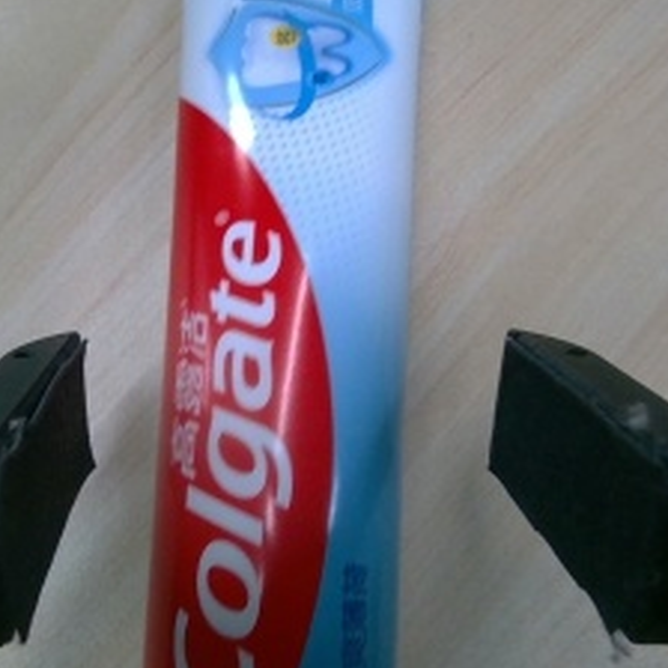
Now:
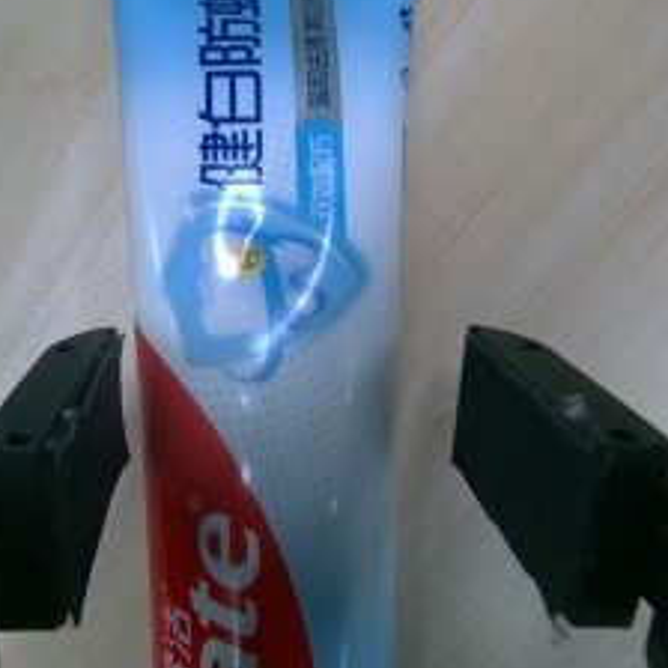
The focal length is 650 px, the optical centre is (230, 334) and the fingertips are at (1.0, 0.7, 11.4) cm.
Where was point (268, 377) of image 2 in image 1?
[299, 116]
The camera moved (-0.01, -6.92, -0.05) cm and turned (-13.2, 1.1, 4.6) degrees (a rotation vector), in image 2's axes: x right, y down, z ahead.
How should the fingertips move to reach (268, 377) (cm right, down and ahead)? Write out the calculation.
In image 1: (299, 116)
Lens distortion: small
Without the rotation = (299, 116) rotated by (13.2, -1.1, -4.6) degrees = (267, -73)
Shift in y = -73 - 377 = -450 px
Pixels from centre = -73 - 334 = -407 px
Depth = (focal length × move down - pixels from centre × move ahead) / shift = (650 × (-6.92) - (-407) × (-0.05)) / (-450) = (-4498 - 20.35) / (-450) = -4518.35 / (-450) = 10.0 cm
Right of the camera = (x - centre x) × depth / focal length = (268 - 230) × 10.0 / 650 = 0.6 cm
Down from the camera = (y - centre y) × depth / focal length = (377 - 334) × 10.0 / 650 = 0.7 cm
Offset = (right, down, depth) - fingertips = (0.6, 0.7, 10.0) - (1.0, 0.7, 11.4) = (-0.4, 0.0, -1.4) cm
Between the fingers? yes
